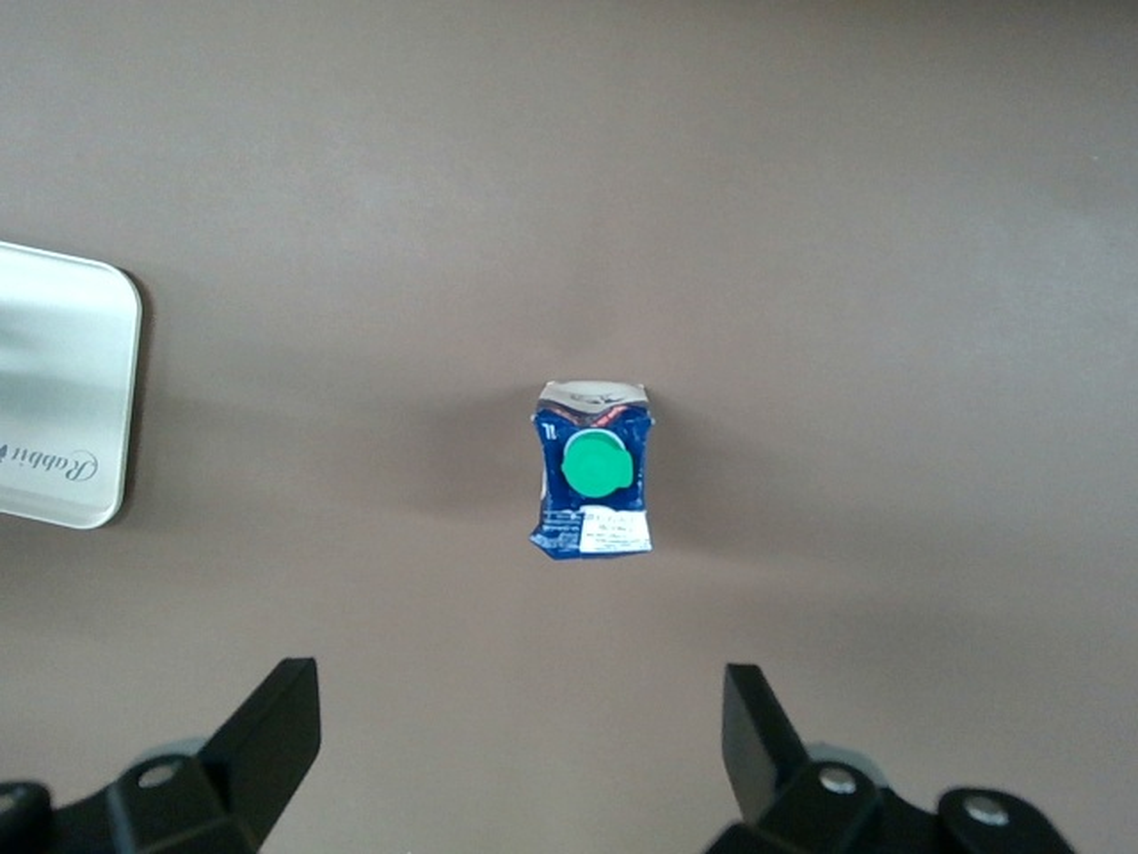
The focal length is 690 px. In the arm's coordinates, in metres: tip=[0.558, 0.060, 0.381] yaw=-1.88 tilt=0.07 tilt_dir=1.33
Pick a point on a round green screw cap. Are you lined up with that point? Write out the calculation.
Round green screw cap: pixel (598, 463)
Going straight down, the gripper lands at: (574, 503)
Gap right in the image ~ 0.012 m
Gap up in the image ~ 0.021 m
Image right, in the arm's axes = (cos(yaw), sin(yaw)) = (cos(-1.88), sin(-1.88)) = (-0.304, -0.953)
Image up, in the arm's axes = (-sin(yaw), cos(yaw)) = (0.953, -0.304)
Move = gap right * image right + gap up * image up = 0.012 * (-0.304, -0.953) + 0.021 * (0.953, -0.304) = (0.016, -0.018) m
Goal = tip + move = (0.558, 0.060) + (0.016, -0.018) = (0.574, 0.042) m
Distance to move = sqrt(0.016**2 + (-0.018)**2) = 0.024 m
Lined up (within 0.02 m)? 0.024 >= 0.02, so no
